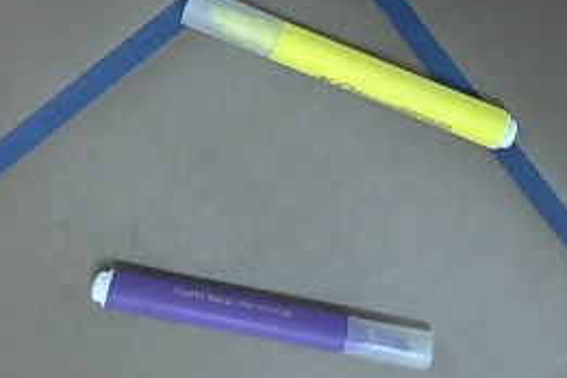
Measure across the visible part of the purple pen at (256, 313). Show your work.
Physical size ≈ 13.3 cm
Endpoints: (95, 282), (432, 347)
Apparent size = √((432 - 95)² + (347 - 282)²) = 343 px
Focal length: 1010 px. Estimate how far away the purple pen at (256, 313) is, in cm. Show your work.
Depth = focal length · physical size / apparent size = 1010 · 13.3 / 343 = 39.2 cm
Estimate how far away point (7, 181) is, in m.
0.378
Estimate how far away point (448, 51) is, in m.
0.387
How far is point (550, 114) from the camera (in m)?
0.397
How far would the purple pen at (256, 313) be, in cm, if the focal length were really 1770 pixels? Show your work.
Depth = focal length · physical size / apparent size = 1770 · 13.3 / 343 = 68.6 cm
